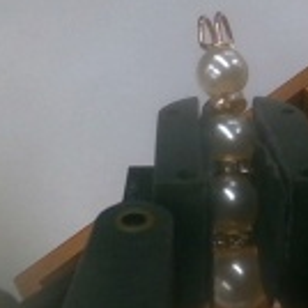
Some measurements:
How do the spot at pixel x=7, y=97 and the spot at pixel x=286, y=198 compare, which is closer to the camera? When the spot at pixel x=7, y=97 and the spot at pixel x=286, y=198 are compared by distance to the camera, the closer is the spot at pixel x=286, y=198.
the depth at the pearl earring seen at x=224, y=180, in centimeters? The camera sees the pearl earring seen at x=224, y=180 at a depth of 9.1 centimeters.
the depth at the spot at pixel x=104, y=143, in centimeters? The camera sees the spot at pixel x=104, y=143 at a depth of 25.4 centimeters.
